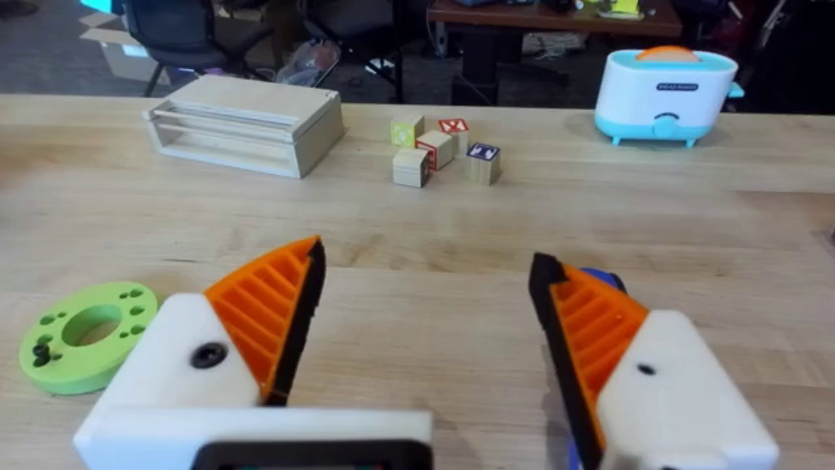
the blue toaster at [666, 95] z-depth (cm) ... 51
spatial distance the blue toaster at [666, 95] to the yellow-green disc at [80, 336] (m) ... 0.58
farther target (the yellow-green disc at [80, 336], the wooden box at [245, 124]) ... wooden box
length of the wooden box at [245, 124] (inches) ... 8
